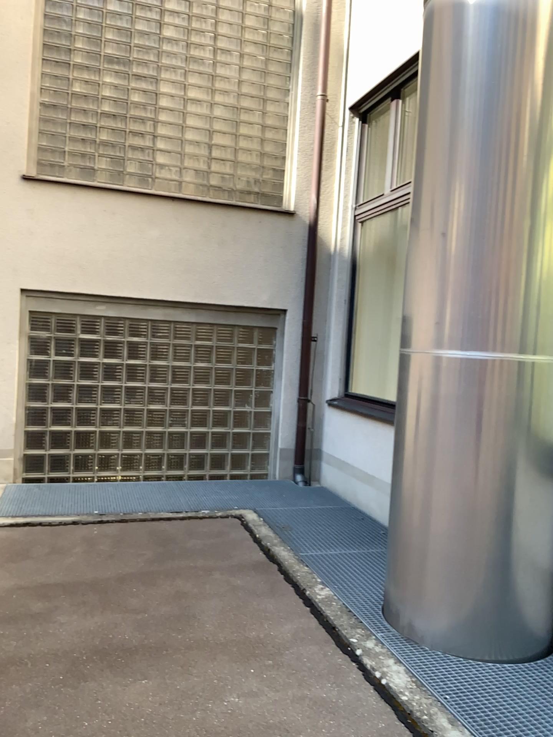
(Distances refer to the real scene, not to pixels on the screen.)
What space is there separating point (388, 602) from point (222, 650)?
2.84 ft

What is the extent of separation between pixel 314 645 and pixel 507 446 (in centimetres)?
123

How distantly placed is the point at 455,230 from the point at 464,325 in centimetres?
42

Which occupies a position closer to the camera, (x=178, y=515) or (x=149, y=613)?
(x=149, y=613)

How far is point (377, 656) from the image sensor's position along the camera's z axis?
8.69 ft

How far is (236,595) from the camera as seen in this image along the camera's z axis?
10.7 feet

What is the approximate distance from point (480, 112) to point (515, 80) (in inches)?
6.9

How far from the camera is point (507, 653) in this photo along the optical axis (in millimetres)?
2680

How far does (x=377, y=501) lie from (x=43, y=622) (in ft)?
9.11

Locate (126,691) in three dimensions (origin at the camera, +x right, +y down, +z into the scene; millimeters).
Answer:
(-582, 1252, 2385)

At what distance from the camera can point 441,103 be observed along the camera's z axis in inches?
109

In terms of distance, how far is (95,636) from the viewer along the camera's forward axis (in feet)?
9.15

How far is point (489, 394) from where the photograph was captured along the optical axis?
2.66 metres

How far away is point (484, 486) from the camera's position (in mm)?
2666

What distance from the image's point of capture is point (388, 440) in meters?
4.95

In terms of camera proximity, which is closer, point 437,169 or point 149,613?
point 437,169

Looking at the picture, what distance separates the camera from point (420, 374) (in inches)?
111

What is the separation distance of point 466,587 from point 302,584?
1028 mm

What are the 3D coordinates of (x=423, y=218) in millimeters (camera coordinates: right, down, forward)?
(671, -680, 2850)

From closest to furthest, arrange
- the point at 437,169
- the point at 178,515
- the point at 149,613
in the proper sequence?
the point at 437,169, the point at 149,613, the point at 178,515

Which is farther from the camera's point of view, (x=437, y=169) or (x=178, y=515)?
(x=178, y=515)

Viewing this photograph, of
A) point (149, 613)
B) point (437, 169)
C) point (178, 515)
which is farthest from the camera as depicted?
point (178, 515)

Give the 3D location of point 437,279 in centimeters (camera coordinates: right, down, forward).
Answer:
(72, -39, 276)
